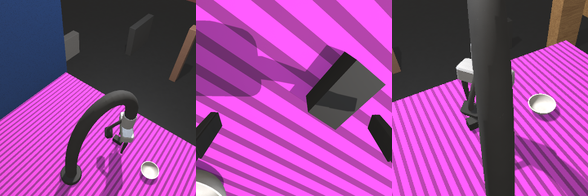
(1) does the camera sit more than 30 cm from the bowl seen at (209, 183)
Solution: No
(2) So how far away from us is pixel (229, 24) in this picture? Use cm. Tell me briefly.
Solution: Close to 10.7 cm.
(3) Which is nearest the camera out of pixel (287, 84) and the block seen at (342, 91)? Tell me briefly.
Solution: Looks like the block seen at (342, 91).
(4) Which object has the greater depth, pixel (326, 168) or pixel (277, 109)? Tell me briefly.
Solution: I think pixel (326, 168).
